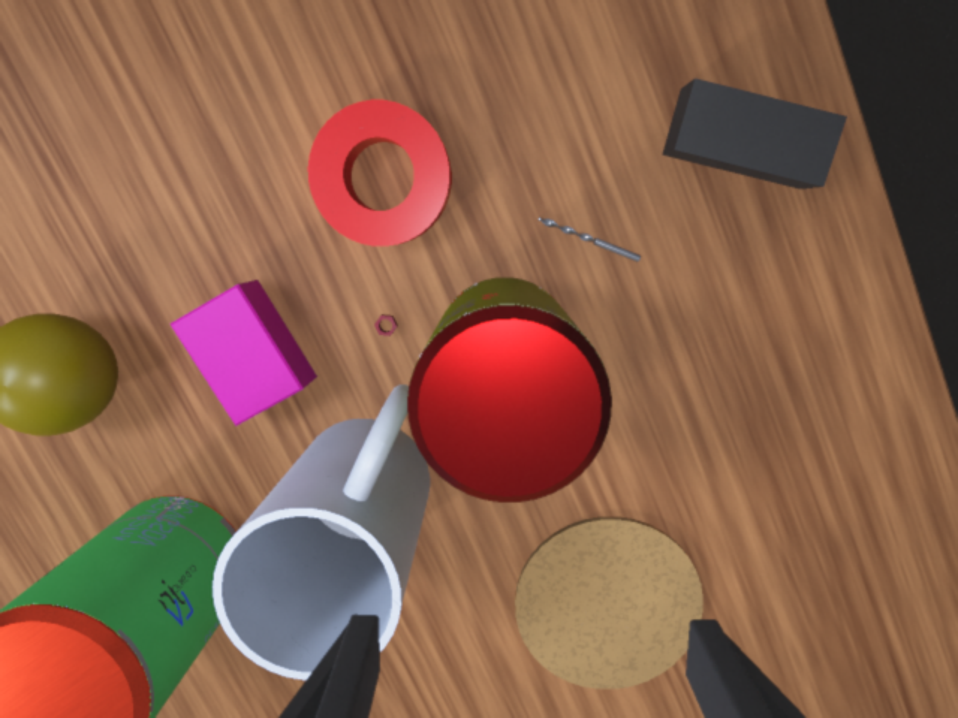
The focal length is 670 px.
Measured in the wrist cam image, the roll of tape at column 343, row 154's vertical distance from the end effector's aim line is 11.4 cm up.
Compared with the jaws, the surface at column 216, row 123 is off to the left.
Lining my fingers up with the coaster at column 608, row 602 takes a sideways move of 5.5 cm right.
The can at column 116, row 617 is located 19.4 cm from the end effector's fingertips.
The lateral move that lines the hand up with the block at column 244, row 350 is 12.1 cm left.
